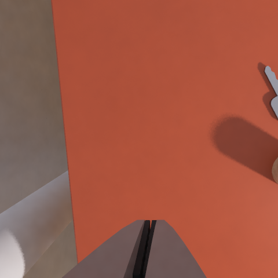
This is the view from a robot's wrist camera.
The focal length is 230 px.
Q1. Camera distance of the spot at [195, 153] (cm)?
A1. Roughly 22.5cm from the viewpoint.

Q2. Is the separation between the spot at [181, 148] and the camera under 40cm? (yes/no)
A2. yes

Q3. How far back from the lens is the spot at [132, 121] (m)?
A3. That's 0.229m.

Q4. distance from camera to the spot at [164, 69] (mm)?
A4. Roughly 217mm.

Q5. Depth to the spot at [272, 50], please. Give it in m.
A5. It's about 0.198m away.

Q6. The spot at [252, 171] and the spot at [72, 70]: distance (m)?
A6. They're about 0.203m apart.

